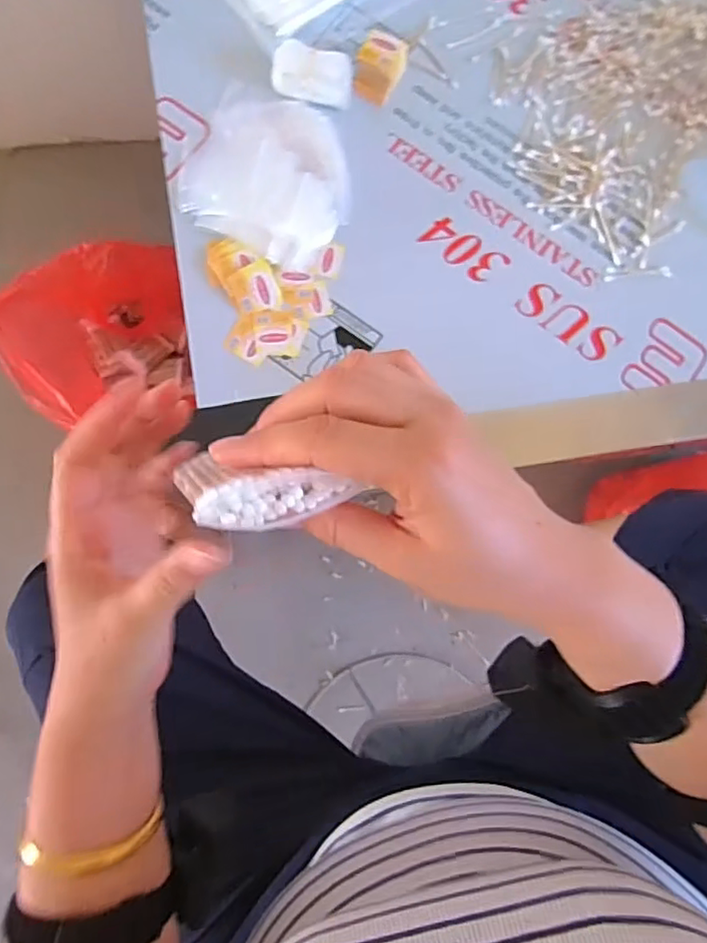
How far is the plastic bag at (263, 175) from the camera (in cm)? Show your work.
Opposite edges: (199, 145), (346, 221)
Real size ≈ 17.3 cm
Size in the image = √((346 − 199)² + (221 − 145)²) = 165 px
Focal length ≈ 610 px
Distance from the camera = focal length × real size ÷ size in the image = 610 × 17.3 ÷ 165 = 64.0 cm
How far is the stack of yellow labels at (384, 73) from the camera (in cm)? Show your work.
Opposite edges: (394, 36), (361, 98)
Real size ≈ 7.5 cm
Size in the image = √((394 − 361)² + (98 − 36)²) = 70 px
Distance from the camera = focal length × real size ÷ size in the image = 610 × 7.5 ÷ 70 = 65.4 cm
